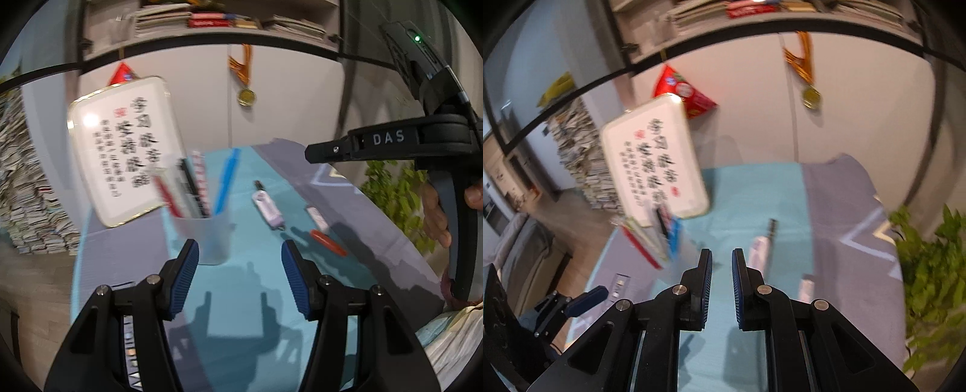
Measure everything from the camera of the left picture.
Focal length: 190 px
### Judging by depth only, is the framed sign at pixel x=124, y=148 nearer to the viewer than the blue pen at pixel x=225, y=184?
No.

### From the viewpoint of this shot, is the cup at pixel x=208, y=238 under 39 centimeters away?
Yes.

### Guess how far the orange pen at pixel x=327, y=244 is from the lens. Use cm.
25.0

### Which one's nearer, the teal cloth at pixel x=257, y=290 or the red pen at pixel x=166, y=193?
red pen

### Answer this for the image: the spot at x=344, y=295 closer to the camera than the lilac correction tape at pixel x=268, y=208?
Yes.

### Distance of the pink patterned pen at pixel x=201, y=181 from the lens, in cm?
22.1

